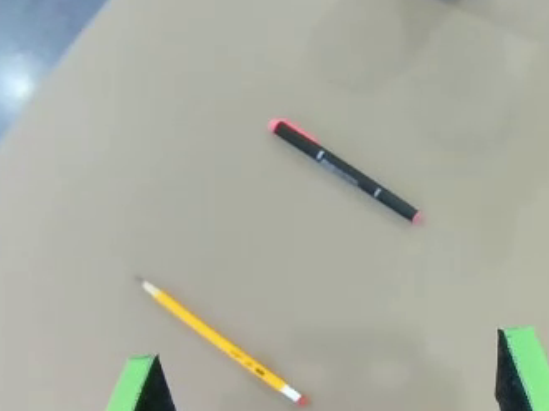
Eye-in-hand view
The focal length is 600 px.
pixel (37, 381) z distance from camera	46.4 cm.
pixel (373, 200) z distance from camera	44.9 cm.
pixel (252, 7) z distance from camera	51.2 cm.
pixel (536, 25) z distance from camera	45.9 cm.
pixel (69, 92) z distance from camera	52.7 cm.
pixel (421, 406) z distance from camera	40.5 cm.
